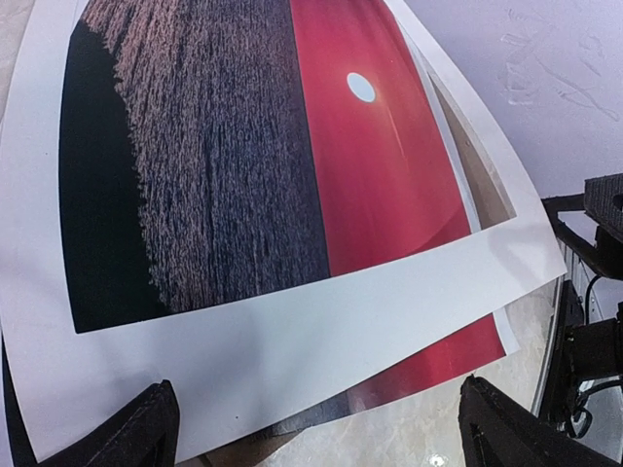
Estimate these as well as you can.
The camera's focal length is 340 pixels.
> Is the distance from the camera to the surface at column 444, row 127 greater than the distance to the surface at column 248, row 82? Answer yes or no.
Yes
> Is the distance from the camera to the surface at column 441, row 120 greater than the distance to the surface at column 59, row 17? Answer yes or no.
Yes
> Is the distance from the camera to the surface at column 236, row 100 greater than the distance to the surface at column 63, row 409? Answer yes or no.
Yes
